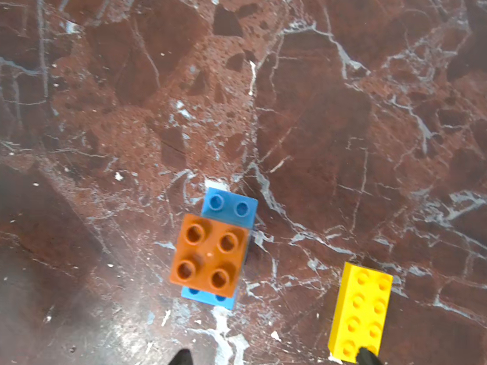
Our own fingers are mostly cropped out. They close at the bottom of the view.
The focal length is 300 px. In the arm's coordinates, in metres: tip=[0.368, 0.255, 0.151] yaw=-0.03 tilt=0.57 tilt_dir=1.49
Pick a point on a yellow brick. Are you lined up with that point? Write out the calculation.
Yellow brick: pixel (366, 285)
Going straight down, the gripper lands at: (269, 282)
Error right in the picture ≈ 0.070 m
Error up in the picture ≈ 0.001 m
Picture right, in the arm's axes = (cos(yaw), sin(yaw)) = (cos(-0.03), sin(-0.03)) = (1.000, -0.030)
Picture up, in the arm's axes = (-sin(yaw), cos(yaw)) = (0.030, 1.000)
Move = error right × picture right + error up × picture up = 0.070 × (1.000, -0.030) + 0.001 × (0.030, 1.000) = (0.070, -0.001) m
Goal = tip + move = (0.368, 0.255) + (0.070, -0.001) = (0.438, 0.254) m
Distance to move = √(0.070² + (-0.001)²) = 0.070 m
Lined up (within 0.02 m)? 0.070 ≥ 0.02, so no
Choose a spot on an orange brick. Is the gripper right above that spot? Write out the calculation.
Orange brick: pixel (210, 245)
Going straight down, the gripper lands at: (269, 282)
Error right in the picture ≈ -0.030 m
Error up in the picture ≈ 0.032 m
Picture right, in the arm's axes = (cos(yaw), sin(yaw)) = (cos(-0.03), sin(-0.03)) = (1.000, -0.030)
Picture up, in the arm's axes = (-sin(yaw), cos(yaw)) = (0.030, 1.000)
Move = error right × picture right + error up × picture up = -0.030 × (1.000, -0.030) + 0.032 × (0.030, 1.000) = (-0.029, 0.033) m
Goal = tip + move = (0.368, 0.255) + (-0.029, 0.033) = (0.339, 0.288) m
Distance to move = √((-0.029)² + 0.033²) = 0.044 m
Lined up (within 0.02 m)? 0.044 ≥ 0.02, so no
